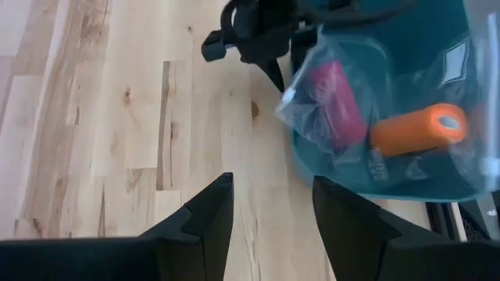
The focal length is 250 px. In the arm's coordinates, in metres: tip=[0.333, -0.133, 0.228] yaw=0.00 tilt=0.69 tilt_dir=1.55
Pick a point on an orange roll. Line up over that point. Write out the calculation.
Orange roll: pixel (419, 128)
Going straight down, the gripper lands at: (256, 214)
Offset right in the picture ≈ 0.177 m
Offset up in the picture ≈ 0.086 m
Picture right, in the arm's axes = (cos(yaw), sin(yaw)) = (cos(0.00), sin(0.00)) = (1.000, 0.000)
Picture up, in the arm's axes = (-sin(yaw), cos(yaw)) = (0.000, 1.000)
Move = offset right × picture right + offset up × picture up = 0.177 × (1.000, 0.000) + 0.086 × (0.000, 1.000) = (0.177, 0.086) m
New position = tip + move = (0.333, -0.133) + (0.177, 0.086) = (0.510, -0.047) m
Length of the move = √(0.177² + 0.086²) = 0.197 m
Lined up already (within 0.02 m)? 0.197 ≥ 0.02, so no
